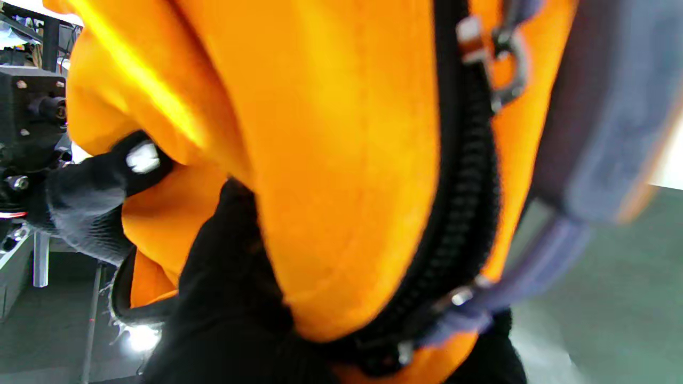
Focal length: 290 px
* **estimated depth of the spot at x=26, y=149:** 17.0 centimetres
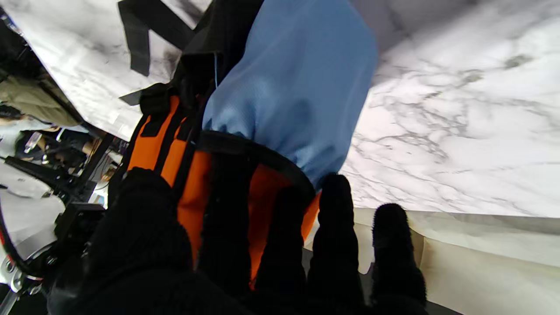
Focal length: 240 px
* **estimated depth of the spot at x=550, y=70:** 14.5 centimetres
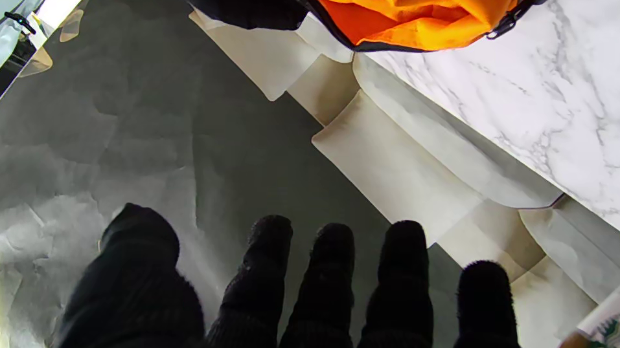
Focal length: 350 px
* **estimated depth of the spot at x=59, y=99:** 91.1 centimetres
